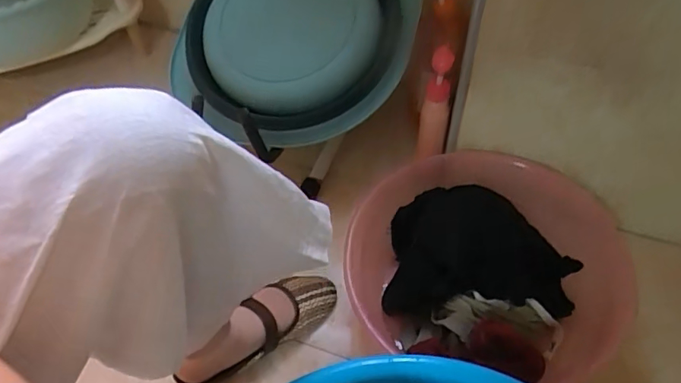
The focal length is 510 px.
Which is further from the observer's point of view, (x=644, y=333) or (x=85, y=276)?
(x=644, y=333)

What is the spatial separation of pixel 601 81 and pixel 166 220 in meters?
0.551

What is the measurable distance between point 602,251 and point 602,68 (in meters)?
0.235

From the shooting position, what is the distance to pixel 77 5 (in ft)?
3.332

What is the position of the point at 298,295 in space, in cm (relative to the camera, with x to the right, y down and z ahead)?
(-6.0, 14.8, 72.0)

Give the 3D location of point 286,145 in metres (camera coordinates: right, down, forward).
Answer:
(-0.083, -0.070, 0.769)

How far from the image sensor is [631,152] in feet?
2.224

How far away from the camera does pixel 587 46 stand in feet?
1.984

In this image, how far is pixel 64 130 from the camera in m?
0.290

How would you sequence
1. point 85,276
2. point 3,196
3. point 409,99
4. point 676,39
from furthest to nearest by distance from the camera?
point 409,99 > point 676,39 > point 85,276 > point 3,196

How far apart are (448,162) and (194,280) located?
1.489 feet

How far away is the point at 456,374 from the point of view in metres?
0.519

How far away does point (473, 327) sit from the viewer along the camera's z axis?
0.642 metres

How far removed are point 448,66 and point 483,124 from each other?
0.099m

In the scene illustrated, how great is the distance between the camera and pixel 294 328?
0.699 m

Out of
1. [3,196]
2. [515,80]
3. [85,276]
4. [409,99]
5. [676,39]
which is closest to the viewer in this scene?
[3,196]

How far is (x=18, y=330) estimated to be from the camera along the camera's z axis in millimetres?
321

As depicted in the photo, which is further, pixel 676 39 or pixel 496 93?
pixel 496 93

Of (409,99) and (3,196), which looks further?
(409,99)

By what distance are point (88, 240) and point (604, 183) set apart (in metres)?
0.678

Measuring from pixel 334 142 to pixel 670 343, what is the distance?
1.936 ft

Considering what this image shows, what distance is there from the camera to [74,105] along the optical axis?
30.1 centimetres

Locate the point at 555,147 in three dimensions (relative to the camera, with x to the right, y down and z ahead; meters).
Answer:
(0.303, -0.061, 0.710)
